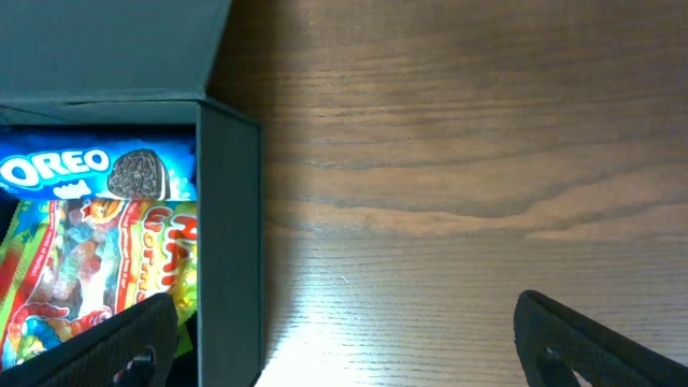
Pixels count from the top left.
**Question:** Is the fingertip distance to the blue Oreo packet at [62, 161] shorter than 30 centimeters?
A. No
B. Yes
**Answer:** B.

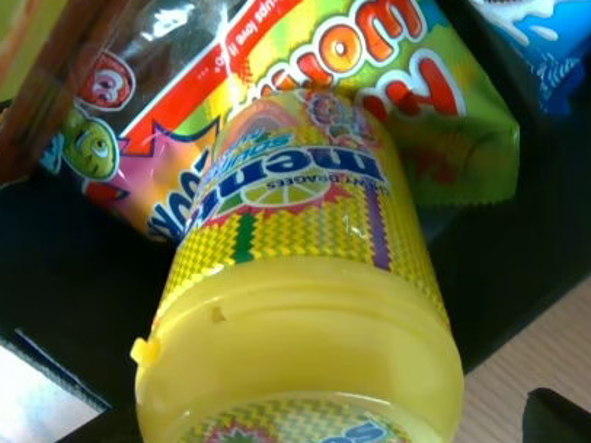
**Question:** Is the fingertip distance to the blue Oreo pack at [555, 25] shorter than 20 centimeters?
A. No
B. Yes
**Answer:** B.

